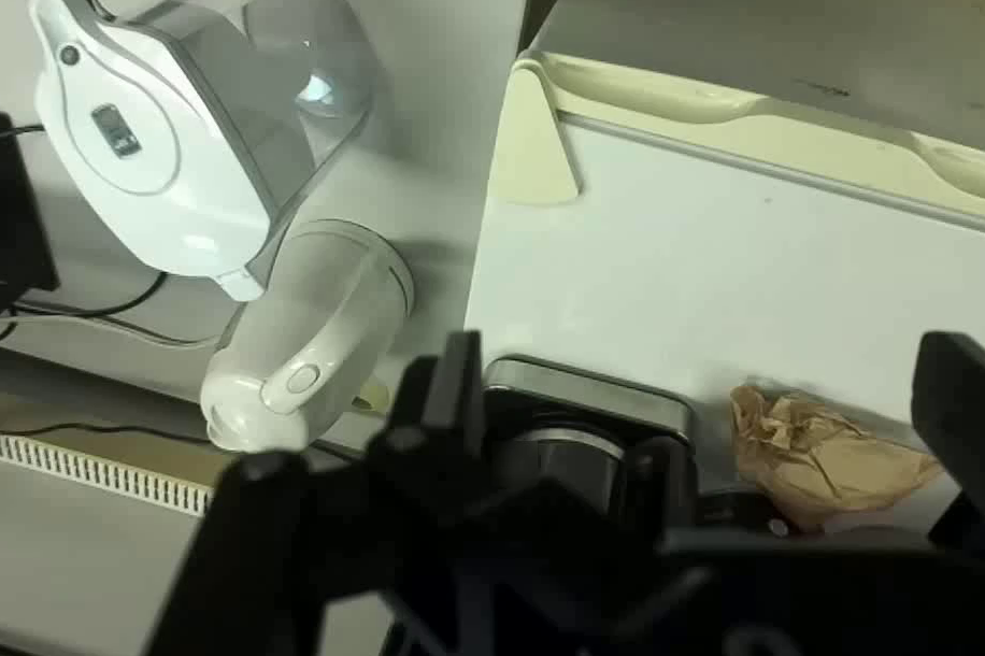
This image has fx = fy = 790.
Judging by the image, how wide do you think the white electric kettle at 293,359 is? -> 140mm
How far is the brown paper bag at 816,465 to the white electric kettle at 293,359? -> 456mm
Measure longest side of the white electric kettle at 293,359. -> 255mm
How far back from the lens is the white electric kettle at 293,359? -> 703mm
